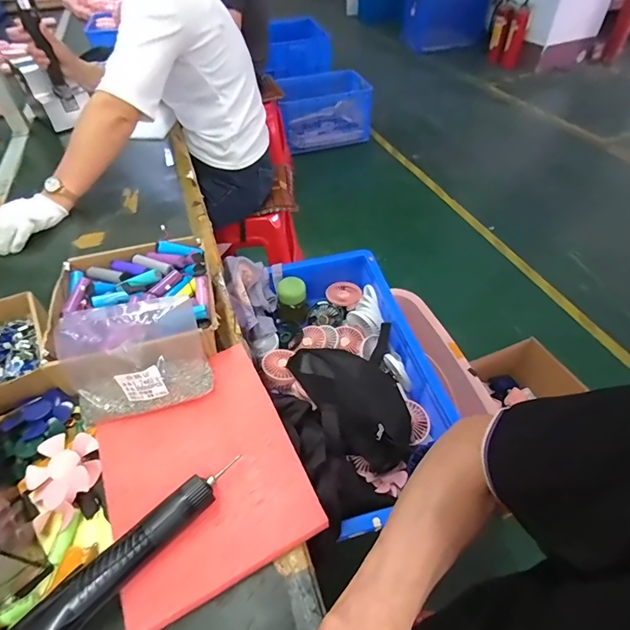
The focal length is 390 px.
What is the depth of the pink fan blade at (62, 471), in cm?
42.8
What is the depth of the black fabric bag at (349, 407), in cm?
71.4
